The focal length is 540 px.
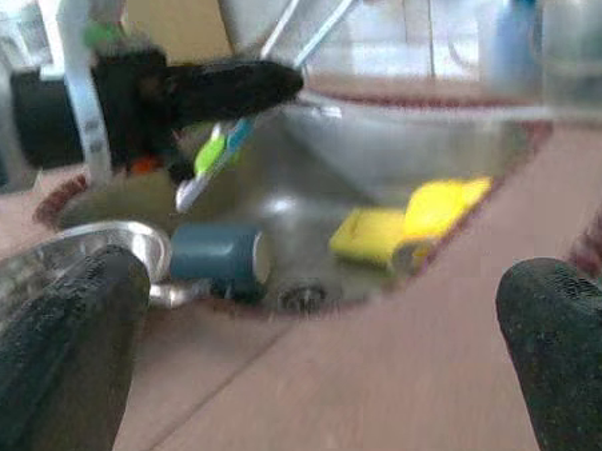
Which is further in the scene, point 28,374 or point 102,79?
point 102,79

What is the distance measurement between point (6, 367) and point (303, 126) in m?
0.62

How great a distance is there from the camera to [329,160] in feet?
2.18

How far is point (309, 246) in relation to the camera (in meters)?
0.66

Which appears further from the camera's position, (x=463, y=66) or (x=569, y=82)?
(x=463, y=66)

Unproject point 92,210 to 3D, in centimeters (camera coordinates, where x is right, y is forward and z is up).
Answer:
(-22.8, 58.0, 1.7)

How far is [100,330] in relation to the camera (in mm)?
75

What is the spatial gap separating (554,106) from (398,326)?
26.6cm

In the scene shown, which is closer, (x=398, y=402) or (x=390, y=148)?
(x=398, y=402)

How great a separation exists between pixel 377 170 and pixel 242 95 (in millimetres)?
356

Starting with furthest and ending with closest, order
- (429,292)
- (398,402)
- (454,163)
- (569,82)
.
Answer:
1. (454,163)
2. (569,82)
3. (429,292)
4. (398,402)

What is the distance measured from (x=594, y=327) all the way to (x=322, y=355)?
0.20 m

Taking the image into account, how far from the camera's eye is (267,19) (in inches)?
29.20

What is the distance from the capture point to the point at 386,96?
0.60 meters

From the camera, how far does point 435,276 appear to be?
30.2 centimetres

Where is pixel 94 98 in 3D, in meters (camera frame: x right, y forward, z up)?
(-0.095, 0.245, 0.059)

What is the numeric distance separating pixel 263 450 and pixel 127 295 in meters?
0.16

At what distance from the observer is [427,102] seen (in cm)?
55.4

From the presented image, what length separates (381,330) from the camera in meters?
0.27

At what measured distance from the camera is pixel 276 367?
26.5cm

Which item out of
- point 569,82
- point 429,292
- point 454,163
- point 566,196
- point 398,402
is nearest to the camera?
point 398,402

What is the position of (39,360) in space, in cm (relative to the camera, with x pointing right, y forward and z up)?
(-3.0, 6.1, -1.6)

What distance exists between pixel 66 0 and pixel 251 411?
19.8cm
